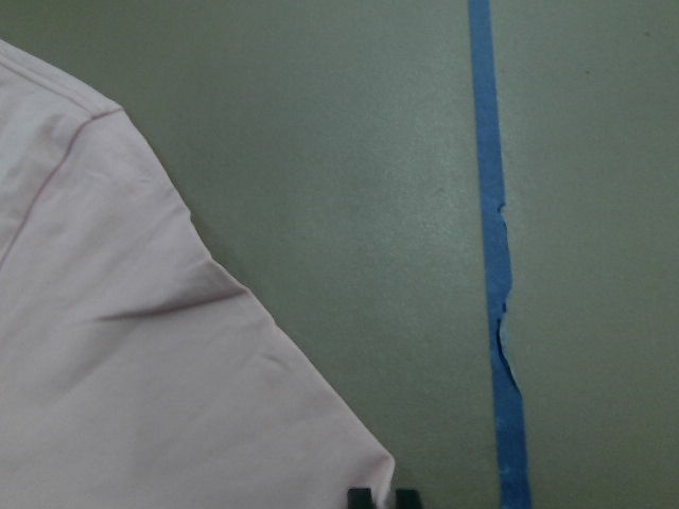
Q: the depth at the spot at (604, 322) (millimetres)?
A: 180 mm.
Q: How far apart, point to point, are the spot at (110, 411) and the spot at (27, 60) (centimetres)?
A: 17.4 cm.
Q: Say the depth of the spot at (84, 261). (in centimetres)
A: 19.6 cm.
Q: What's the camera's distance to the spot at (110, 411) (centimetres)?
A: 17.5 cm.
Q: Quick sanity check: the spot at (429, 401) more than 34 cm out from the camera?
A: No.
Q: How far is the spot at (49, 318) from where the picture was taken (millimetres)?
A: 188 mm.
